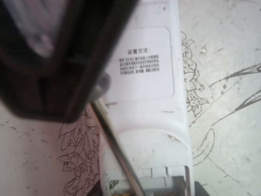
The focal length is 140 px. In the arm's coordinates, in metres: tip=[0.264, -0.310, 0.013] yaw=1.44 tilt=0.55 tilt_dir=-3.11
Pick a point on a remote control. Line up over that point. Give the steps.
Remote control: at (151, 126)
Going straight down, the gripper lands at: (147, 190)
Gap right in the picture ≈ 0.004 m
Gap up in the picture ≈ 0.041 m
Picture right, in the arm's axes = (cos(yaw), sin(yaw)) = (cos(1.44), sin(1.44)) = (0.130, 0.991)
Picture up, in the arm's axes = (-sin(yaw), cos(yaw)) = (-0.991, 0.130)
Move = gap right · picture right + gap up · picture up = 0.004 · (0.130, 0.991) + 0.041 · (-0.991, 0.130) = (-0.040, 0.009) m
Goal = tip + move = (0.264, -0.310) + (-0.040, 0.009) = (0.224, -0.301) m
Length of the move = √((-0.040)² + 0.009²) = 0.041 m
Lined up before the move (within 0.02 m)? 0.041 ≥ 0.02, so no
